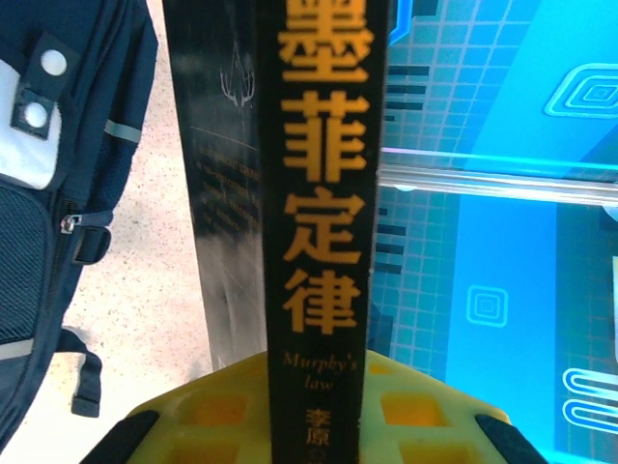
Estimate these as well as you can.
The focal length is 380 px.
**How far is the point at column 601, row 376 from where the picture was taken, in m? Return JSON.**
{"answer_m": 0.67}

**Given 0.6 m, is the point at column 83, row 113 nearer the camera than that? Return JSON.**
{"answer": true}

